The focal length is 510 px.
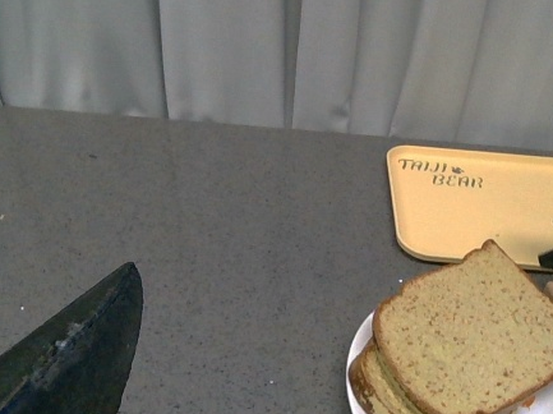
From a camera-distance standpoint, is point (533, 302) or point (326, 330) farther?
point (326, 330)

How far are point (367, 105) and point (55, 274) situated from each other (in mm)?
459

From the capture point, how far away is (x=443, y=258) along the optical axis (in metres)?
0.51

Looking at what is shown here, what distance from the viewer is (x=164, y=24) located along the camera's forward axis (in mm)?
682

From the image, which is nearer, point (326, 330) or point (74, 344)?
point (74, 344)

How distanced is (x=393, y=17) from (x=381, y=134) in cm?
17.4

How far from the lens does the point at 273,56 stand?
27.18 inches

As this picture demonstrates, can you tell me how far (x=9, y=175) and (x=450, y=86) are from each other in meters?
0.58

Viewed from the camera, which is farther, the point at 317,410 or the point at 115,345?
the point at 317,410

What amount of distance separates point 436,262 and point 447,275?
132 millimetres

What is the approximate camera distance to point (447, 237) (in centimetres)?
55.4

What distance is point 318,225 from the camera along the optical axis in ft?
1.87

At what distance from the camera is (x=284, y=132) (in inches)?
29.85

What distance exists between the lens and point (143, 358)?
0.42 metres

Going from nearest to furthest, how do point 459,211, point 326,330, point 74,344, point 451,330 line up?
point 74,344 < point 451,330 < point 326,330 < point 459,211

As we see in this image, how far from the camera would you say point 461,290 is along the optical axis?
0.38 meters

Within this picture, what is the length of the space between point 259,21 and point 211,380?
0.46m

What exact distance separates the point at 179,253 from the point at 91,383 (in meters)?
0.45

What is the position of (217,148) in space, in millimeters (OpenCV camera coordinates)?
(-80, -81, 711)

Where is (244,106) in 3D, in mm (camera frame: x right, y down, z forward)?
(-45, -146, 742)

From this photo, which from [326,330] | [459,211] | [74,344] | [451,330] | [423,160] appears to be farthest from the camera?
[423,160]

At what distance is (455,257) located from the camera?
0.51 metres

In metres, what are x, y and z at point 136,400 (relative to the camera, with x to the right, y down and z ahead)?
(-0.102, 0.142, 0.384)
